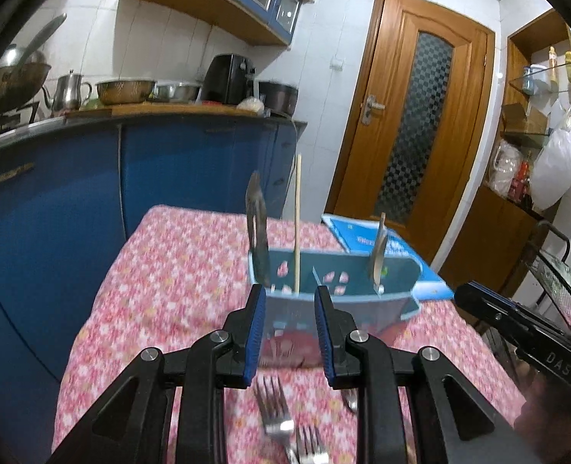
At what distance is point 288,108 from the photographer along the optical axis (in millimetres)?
1264

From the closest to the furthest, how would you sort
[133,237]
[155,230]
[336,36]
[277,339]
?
[277,339] < [133,237] < [155,230] < [336,36]

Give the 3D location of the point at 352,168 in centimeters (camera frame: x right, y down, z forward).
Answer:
(39.6, -37.9, 133.4)

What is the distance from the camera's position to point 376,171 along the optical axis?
131.2 centimetres

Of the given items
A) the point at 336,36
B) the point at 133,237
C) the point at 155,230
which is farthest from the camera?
the point at 336,36

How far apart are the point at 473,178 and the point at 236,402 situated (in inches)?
65.12

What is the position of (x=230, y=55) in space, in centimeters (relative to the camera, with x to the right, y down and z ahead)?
(-26.6, -82.4, 85.5)

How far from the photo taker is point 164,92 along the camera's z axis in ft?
2.472

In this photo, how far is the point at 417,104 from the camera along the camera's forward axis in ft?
3.575

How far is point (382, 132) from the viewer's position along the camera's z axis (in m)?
1.205

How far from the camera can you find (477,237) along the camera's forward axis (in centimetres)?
100.5

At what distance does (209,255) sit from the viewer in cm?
35.9

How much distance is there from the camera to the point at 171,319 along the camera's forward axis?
0.772 ft

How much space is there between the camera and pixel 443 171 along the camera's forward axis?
1.204m

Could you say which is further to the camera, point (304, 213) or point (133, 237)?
point (304, 213)

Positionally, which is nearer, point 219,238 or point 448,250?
point 219,238

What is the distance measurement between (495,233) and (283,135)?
1.254 meters

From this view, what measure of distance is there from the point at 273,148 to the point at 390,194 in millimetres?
773

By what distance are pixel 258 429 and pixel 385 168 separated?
1.416m

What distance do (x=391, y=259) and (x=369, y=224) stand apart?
37.6cm

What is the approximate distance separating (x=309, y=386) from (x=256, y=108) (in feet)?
2.990

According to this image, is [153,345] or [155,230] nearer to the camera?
[153,345]

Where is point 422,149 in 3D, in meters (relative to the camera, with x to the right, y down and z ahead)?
(0.829, -0.505, 1.199)
